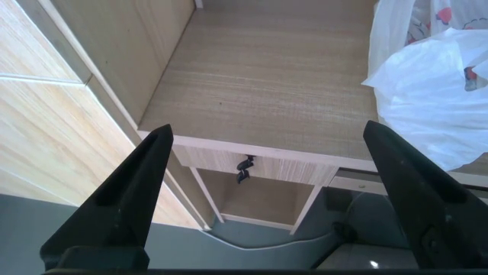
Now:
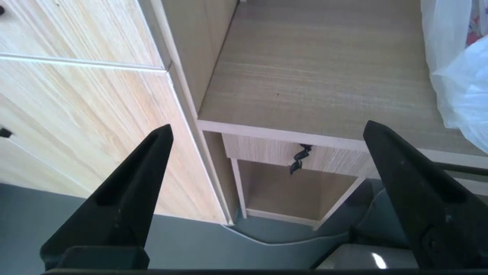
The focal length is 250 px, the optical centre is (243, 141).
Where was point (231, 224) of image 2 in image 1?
[207, 228]
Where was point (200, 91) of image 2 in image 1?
[140, 101]
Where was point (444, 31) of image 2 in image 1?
[379, 40]
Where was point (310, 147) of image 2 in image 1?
[253, 157]
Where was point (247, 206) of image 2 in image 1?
[221, 211]
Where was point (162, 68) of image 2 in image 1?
[80, 82]
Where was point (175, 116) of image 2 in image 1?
[111, 127]
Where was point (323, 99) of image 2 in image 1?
[266, 108]
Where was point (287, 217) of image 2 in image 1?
[263, 222]
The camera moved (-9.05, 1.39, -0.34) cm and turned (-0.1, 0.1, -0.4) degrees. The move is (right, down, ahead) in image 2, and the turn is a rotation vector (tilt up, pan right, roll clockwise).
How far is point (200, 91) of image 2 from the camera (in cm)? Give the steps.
Match in image 1: (140, 101)
Lens distortion: small
Without the rotation = (140, 101) rotated by (0.1, -0.1, 0.4) degrees = (140, 100)
Disparity in x = 140 - 200 = -60 px
Pixels from centre = 140 - 243 = -103 px
Depth = (focal length * move right - pixels from centre * move ahead) / disparity = (250 * (-9.05) - (-103) * (-0.34)) / (-60) = (-2262.5 - 35.02) / (-60) = -2297.52 / (-60) = 38.3 cm
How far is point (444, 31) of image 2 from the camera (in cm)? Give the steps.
Match in image 1: (379, 40)
Lens distortion: small
Without the rotation = (379, 40) rotated by (0.1, -0.1, 0.4) degrees = (379, 41)
Disparity in x = 379 - 444 = -65 px
Pixels from centre = 379 - 243 = 136 px
Depth = (focal length * move right - pixels from centre * move ahead) / disparity = (250 * (-9.05) - 136 * (-0.34)) / (-65) = (-2262.5 - (-46.24)) / (-65) = -2216.26 / (-65) = 34.1 cm
